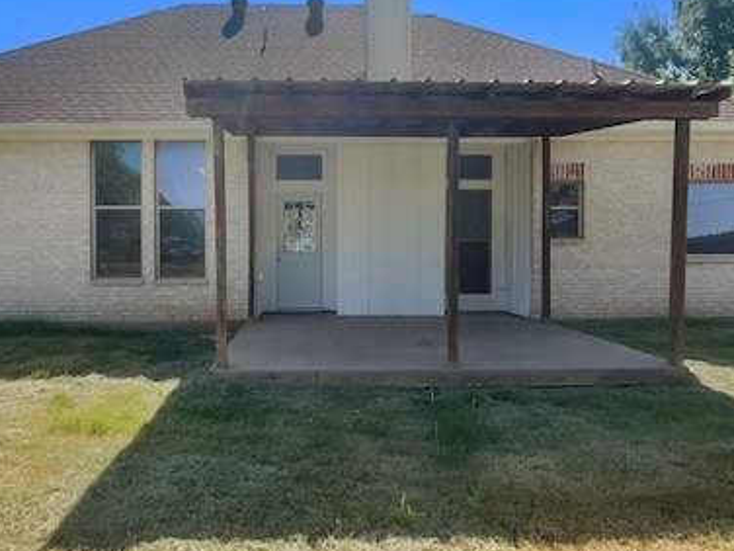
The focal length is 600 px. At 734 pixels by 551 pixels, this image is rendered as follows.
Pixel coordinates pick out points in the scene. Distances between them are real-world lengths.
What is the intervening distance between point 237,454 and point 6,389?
338 centimetres

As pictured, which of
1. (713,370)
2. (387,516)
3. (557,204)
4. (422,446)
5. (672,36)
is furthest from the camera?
(672,36)

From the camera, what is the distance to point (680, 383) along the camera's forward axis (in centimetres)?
672

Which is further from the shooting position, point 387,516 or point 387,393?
point 387,393

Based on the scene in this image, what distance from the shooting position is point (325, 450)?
14.9 feet

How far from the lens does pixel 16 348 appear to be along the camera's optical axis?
807 centimetres

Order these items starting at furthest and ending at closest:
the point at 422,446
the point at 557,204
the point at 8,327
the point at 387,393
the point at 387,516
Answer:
1. the point at 557,204
2. the point at 8,327
3. the point at 387,393
4. the point at 422,446
5. the point at 387,516

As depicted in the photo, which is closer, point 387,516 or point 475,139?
point 387,516

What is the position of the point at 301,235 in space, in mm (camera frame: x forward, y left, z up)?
(10700, 1199, 716)

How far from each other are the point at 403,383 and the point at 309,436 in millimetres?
1772

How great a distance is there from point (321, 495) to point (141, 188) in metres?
7.29

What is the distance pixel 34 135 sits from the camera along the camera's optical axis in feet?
30.2

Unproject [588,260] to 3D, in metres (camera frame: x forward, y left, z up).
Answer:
(10.64, -3.70, 0.25)

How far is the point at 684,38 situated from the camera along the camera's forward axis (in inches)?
1104

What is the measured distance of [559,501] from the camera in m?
3.87

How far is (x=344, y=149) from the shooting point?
10.0m

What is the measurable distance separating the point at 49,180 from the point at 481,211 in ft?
24.0

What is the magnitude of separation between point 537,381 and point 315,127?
4352 mm

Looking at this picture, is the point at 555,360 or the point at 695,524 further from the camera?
the point at 555,360

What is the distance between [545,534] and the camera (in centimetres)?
345

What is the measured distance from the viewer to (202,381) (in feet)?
20.8

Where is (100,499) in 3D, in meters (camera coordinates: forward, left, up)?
(3.66, 1.67, -1.40)

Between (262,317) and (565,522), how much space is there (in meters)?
7.06
